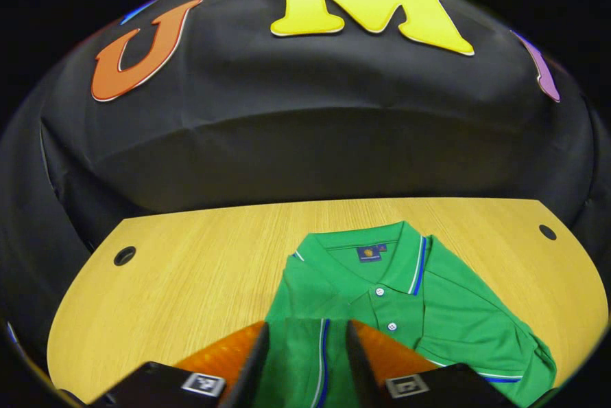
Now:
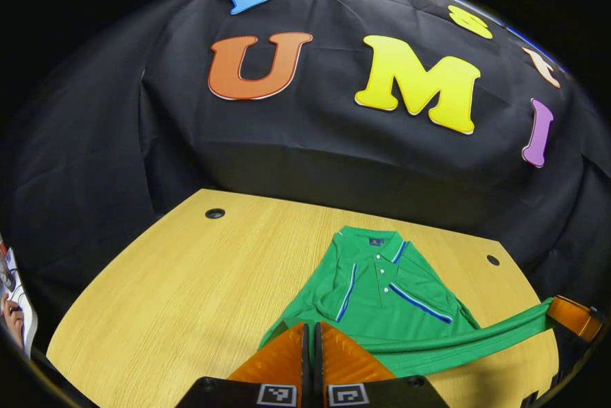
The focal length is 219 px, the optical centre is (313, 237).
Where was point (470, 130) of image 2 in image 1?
[469, 51]
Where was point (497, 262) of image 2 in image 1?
[553, 235]
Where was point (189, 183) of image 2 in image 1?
[111, 215]
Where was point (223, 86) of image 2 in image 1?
[105, 87]
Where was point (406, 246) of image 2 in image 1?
[429, 249]
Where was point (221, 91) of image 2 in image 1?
[103, 94]
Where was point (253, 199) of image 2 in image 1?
[177, 219]
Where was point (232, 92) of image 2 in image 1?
[115, 89]
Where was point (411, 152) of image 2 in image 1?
[393, 83]
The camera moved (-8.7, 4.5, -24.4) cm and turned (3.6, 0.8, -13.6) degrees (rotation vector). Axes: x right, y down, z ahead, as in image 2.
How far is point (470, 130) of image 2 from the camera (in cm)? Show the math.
Same point in image 1: (469, 51)
Lens distortion: too large to triangulate
Depth by eye ≈ 41.7 cm
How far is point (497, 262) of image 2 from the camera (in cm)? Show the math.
Same point in image 1: (553, 235)
Lens distortion: too large to triangulate
Depth by eye ≈ 48.7 cm
